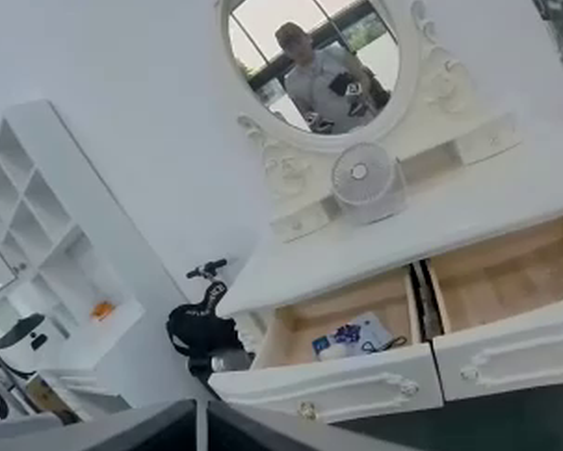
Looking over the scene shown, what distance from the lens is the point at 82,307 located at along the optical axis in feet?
4.566

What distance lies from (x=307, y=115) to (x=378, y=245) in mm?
483

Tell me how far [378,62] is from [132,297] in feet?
4.111

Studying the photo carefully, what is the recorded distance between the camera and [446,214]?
55.0 cm

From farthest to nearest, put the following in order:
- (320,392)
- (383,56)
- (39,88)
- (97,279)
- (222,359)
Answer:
(97,279) → (39,88) → (222,359) → (383,56) → (320,392)

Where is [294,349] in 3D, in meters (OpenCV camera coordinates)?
(0.039, 0.287, 0.622)

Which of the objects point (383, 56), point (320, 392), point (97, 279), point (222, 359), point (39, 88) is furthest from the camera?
point (97, 279)

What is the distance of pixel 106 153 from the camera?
1103 millimetres

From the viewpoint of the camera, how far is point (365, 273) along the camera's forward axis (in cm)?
55.2

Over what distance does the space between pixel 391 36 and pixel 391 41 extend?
0.015 metres

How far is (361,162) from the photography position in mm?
666

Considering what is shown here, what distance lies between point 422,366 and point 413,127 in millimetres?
648

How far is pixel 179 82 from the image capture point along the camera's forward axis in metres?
0.911

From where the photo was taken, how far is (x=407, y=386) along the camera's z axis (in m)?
0.354

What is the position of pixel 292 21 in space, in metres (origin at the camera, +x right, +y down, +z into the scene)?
(0.060, -0.602, 0.774)

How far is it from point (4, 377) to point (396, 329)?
3038 millimetres

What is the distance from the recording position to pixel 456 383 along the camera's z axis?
13.39 inches

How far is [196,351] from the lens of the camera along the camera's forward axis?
92.3cm

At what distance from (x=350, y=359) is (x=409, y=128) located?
65.2 centimetres

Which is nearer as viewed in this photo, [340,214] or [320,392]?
[320,392]

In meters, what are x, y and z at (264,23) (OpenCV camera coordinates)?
(-0.021, -0.614, 0.788)

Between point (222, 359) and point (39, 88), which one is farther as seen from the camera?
point (39, 88)
